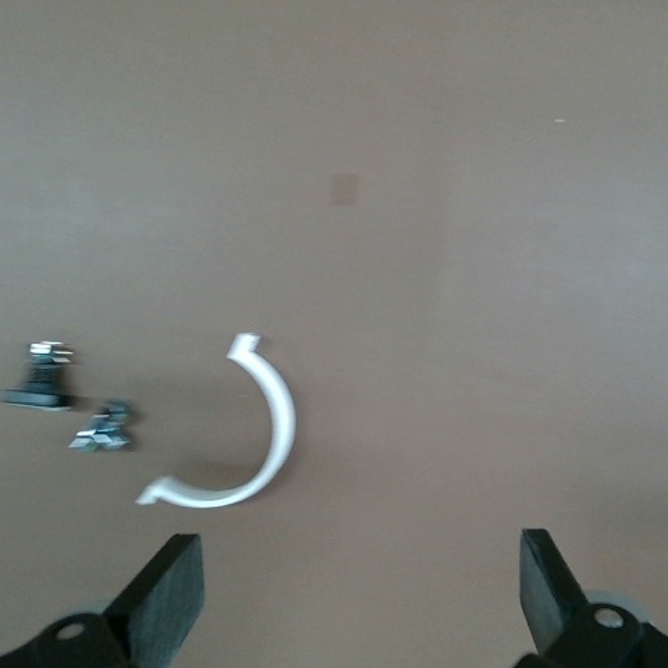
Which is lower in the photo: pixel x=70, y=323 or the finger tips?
the finger tips

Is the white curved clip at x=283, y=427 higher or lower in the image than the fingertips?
higher

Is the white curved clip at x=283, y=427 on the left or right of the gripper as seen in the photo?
left

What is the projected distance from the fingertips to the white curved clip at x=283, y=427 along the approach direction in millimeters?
354 mm

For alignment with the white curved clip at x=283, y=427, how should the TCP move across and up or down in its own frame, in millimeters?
left 102 mm, down 54 mm

